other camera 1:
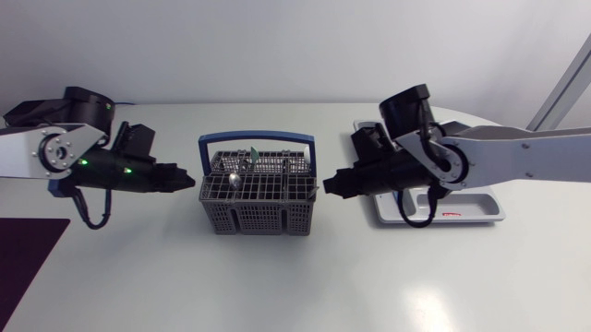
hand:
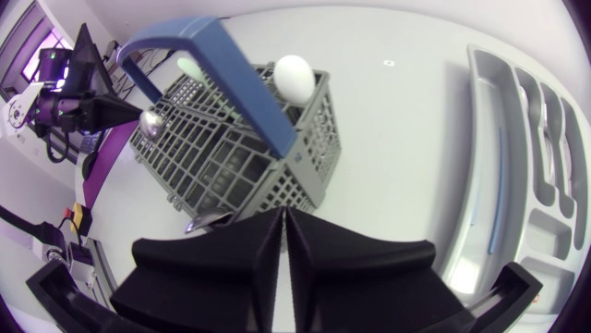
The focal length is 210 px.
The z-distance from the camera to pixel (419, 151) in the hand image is 21.7 cm.
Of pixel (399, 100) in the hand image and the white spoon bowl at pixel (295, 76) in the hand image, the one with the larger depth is pixel (399, 100) in the hand image.
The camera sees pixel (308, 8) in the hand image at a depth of 52.6 cm.
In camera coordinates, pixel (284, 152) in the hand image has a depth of 12.4 cm.
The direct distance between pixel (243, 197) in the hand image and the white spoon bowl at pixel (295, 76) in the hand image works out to 8.6 cm.
